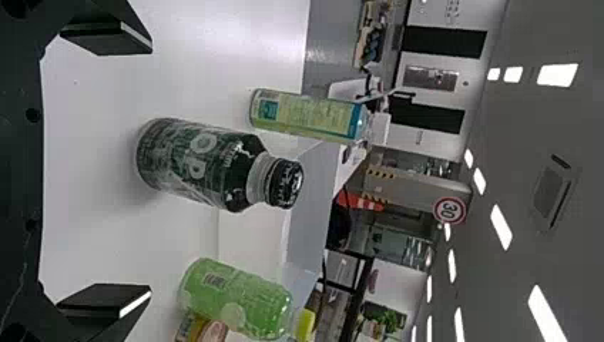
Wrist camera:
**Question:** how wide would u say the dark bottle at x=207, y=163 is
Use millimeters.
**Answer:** 57 millimeters

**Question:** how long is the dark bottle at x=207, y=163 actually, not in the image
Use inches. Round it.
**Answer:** 5 inches

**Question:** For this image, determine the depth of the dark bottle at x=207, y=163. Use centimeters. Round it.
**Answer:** 22 centimeters

